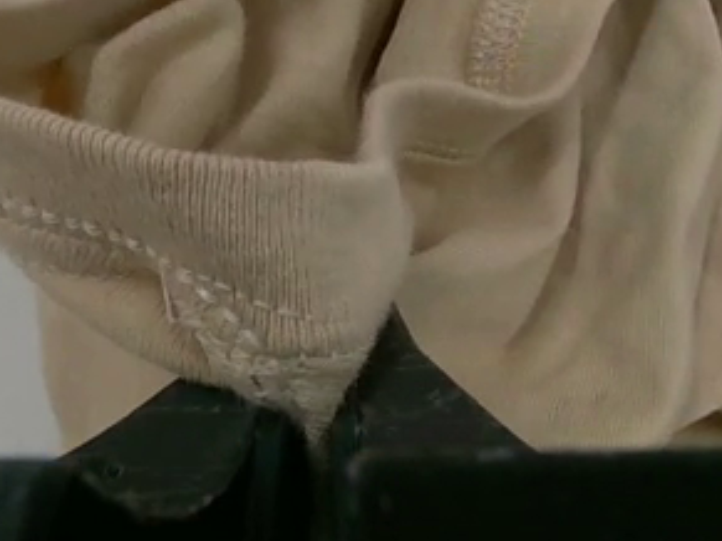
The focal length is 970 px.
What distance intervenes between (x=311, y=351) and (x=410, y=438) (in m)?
0.021

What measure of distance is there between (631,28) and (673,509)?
199 millimetres

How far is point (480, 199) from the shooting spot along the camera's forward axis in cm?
20.0

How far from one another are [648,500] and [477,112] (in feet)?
0.491

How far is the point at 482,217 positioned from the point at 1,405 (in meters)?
0.166

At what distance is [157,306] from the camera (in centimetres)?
10.6

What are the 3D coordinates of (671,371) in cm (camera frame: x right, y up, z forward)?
(6.9, -2.2, 21.8)

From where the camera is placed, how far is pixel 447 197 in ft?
0.648

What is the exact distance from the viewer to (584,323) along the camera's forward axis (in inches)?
8.54

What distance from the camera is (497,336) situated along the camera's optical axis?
20.8 cm

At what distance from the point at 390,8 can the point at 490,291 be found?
2.46 inches

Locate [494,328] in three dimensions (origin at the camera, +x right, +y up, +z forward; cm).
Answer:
(2.8, -1.2, 20.6)

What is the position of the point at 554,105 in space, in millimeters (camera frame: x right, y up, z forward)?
(40, 34, 200)

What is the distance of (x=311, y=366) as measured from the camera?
0.331ft

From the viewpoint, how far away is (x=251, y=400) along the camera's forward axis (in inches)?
3.73

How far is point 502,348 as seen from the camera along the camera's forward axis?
0.210 meters

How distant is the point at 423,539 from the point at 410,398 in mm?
61

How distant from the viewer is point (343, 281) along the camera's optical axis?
0.339 ft
